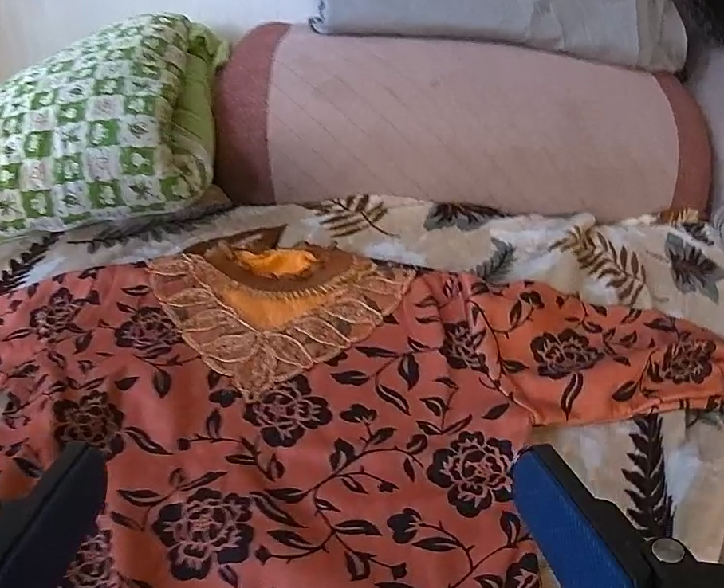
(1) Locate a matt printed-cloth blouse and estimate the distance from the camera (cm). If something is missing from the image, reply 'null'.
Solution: (298,495), 33.0 centimetres
